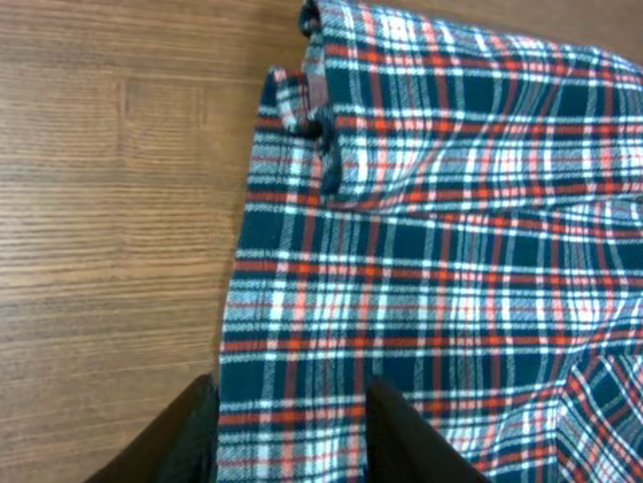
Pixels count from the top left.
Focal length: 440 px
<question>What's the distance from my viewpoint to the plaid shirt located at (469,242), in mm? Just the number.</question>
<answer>262</answer>
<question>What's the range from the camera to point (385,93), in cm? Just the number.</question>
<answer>20.9</answer>
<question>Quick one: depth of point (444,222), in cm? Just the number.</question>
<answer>25.5</answer>
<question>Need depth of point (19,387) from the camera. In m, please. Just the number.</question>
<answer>0.176</answer>
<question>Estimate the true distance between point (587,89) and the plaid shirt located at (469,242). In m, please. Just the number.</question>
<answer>0.121</answer>
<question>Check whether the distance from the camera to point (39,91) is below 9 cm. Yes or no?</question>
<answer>No</answer>
